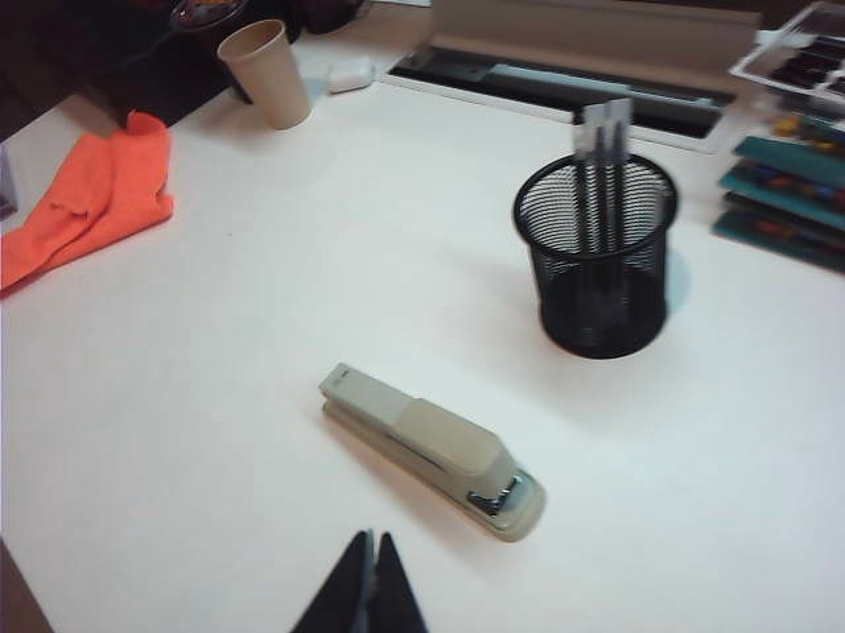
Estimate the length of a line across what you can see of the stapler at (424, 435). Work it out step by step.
Actual size ≈ 16.0 cm
Edge pixels: (333, 370), (540, 518)
Size in the image = √((540 - 333)² + (518 - 370)²) = 254 px
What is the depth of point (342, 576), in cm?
8.5
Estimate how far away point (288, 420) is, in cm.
42.1
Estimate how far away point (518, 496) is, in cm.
33.4
